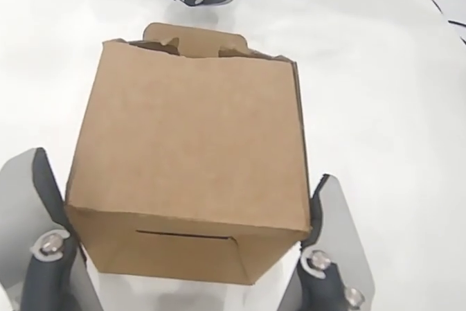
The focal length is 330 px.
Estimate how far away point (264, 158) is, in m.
0.107
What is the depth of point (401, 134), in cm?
23.4
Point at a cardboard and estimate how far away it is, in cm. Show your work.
Pixel: (188, 180)
Endpoints: (77, 143), (306, 163)
Apparent size = √((306 - 77)² + (163 - 143)²) = 230 px
Real size ≈ 7.4 cm
Distance = focal length × real size / apparent size = 330 × 7.4 / 230 = 10.6 cm
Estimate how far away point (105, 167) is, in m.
0.102
